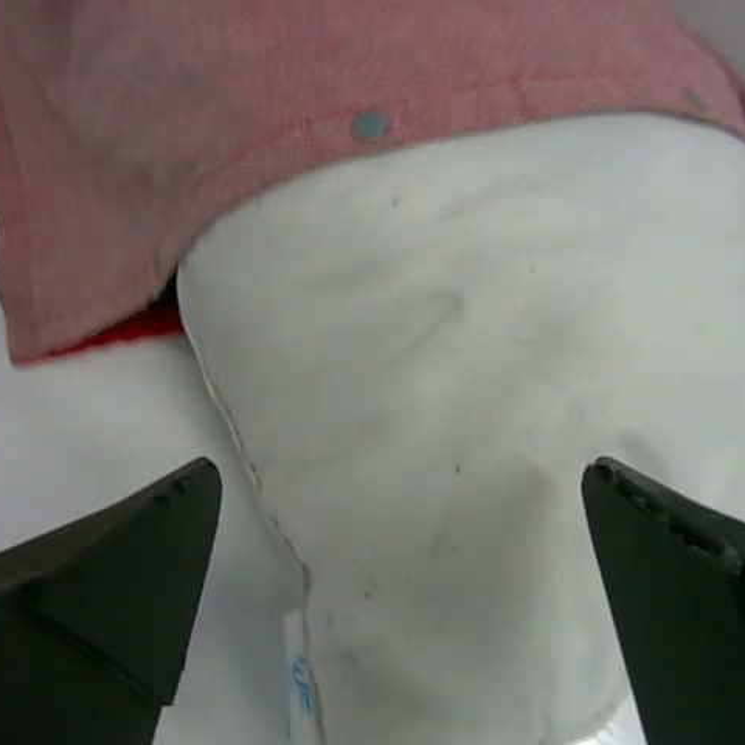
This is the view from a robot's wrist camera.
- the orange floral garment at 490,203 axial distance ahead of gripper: Orange floral garment not found.
- pillow position in the image: 526,390
